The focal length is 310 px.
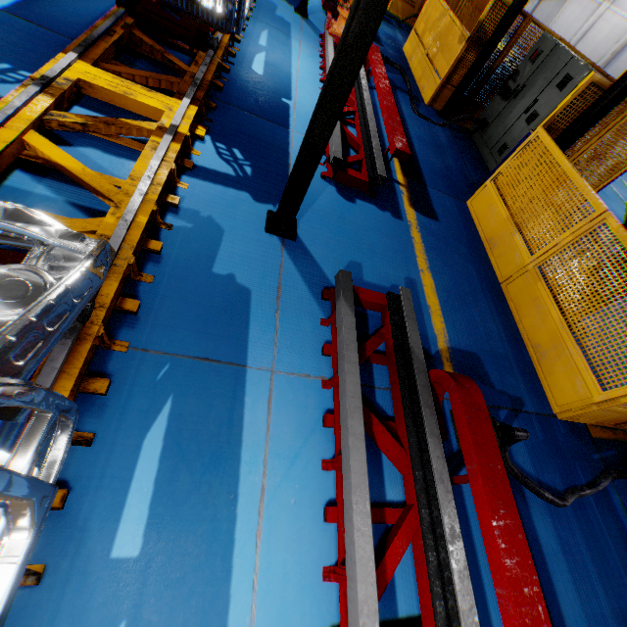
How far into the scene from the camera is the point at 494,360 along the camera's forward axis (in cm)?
386

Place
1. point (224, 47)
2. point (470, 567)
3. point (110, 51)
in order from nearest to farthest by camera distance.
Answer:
1. point (470, 567)
2. point (110, 51)
3. point (224, 47)

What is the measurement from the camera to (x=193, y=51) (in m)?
4.86

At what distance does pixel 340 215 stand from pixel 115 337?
3.02 m

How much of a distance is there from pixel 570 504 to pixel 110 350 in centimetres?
438

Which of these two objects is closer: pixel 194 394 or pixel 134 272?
pixel 194 394

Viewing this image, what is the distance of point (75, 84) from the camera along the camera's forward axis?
10.9 ft

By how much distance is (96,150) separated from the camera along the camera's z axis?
3.19m

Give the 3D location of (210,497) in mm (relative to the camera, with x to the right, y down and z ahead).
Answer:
(-674, 1197, 2043)

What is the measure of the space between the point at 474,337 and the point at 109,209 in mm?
4238

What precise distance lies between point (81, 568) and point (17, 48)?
203 inches

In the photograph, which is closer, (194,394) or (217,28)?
(194,394)

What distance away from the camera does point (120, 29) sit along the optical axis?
411 cm

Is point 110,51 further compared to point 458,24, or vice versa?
point 458,24

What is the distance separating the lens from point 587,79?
4309mm

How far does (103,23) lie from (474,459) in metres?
6.42

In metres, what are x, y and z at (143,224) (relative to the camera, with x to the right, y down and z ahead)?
(-1.45, -0.76, 2.68)

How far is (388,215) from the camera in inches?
184

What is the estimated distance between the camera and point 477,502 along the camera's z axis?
7.09 ft

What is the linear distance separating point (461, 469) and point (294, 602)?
1784mm

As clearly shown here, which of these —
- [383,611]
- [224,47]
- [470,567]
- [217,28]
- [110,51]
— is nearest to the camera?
[383,611]

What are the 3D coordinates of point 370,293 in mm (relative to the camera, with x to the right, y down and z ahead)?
(605, -212, 3309)

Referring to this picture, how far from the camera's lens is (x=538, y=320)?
13.8 ft
